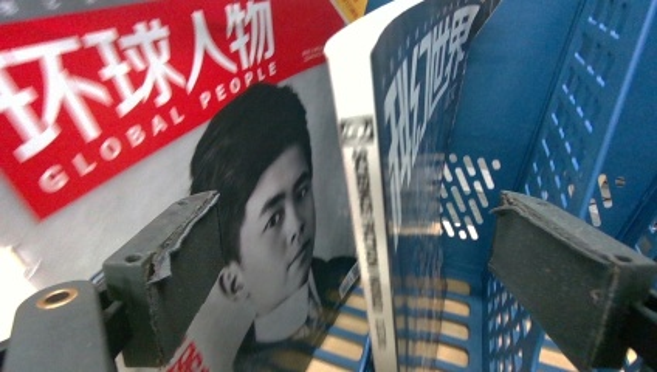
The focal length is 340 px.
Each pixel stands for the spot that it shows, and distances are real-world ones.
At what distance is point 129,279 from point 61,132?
0.215 ft

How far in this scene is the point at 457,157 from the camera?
269mm

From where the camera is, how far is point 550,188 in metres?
0.192

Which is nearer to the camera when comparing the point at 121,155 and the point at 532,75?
the point at 121,155

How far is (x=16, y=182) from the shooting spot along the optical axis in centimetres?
9.1

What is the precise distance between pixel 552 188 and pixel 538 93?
7.3 cm

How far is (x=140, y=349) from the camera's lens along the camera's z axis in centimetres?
6.6

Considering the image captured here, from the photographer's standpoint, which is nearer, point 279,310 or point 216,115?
point 216,115

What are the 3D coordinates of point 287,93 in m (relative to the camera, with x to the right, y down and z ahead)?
(-0.023, -0.054, 0.197)

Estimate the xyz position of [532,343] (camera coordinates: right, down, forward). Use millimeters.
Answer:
(103, 80, 169)

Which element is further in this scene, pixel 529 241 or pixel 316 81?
pixel 316 81

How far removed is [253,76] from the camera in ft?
0.555

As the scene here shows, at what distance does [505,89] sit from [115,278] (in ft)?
0.811

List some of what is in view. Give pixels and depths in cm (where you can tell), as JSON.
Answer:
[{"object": "red-titled magazine", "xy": [140, 93], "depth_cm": 11.9}, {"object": "blue-covered magazine", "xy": [388, 202]}]

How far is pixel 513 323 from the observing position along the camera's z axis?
0.672ft

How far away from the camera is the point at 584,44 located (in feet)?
0.587

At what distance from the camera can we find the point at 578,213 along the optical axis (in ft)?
0.481

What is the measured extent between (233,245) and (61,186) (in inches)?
3.34
